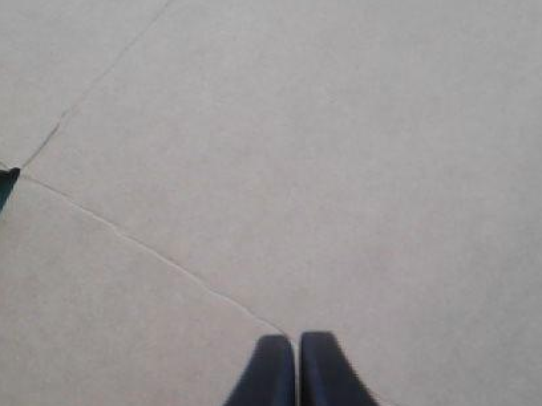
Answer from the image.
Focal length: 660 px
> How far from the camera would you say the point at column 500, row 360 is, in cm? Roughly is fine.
about 23 cm
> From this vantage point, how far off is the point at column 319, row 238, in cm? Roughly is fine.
about 25 cm
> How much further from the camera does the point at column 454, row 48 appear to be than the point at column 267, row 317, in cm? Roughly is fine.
about 4 cm
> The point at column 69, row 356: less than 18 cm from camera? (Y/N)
N
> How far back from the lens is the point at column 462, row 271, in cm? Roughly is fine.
about 24 cm
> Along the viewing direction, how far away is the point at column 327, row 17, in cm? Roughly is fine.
about 30 cm
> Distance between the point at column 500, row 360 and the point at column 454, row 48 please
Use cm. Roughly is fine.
about 14 cm
